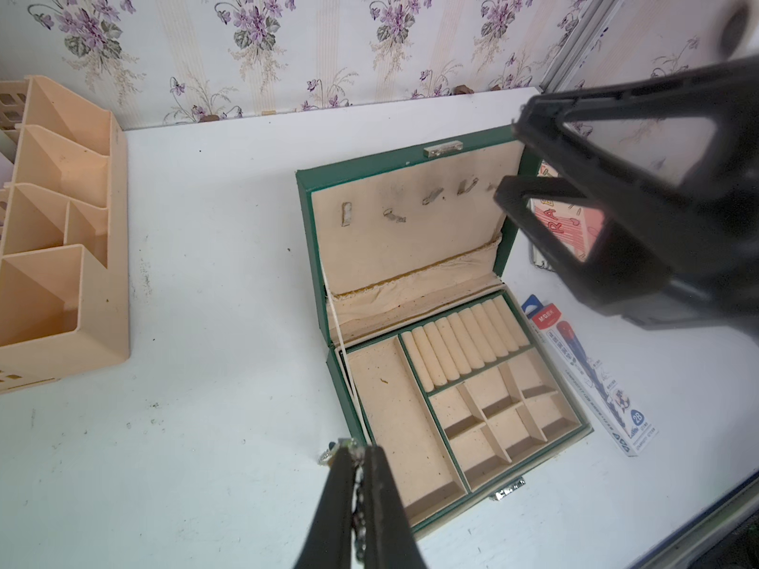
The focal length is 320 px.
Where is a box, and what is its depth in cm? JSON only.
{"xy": [450, 388], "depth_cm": 32.6}
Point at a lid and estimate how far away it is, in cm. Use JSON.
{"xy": [409, 238], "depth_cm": 30.7}
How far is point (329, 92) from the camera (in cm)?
58.1
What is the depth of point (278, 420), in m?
0.342
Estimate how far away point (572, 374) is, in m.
0.410
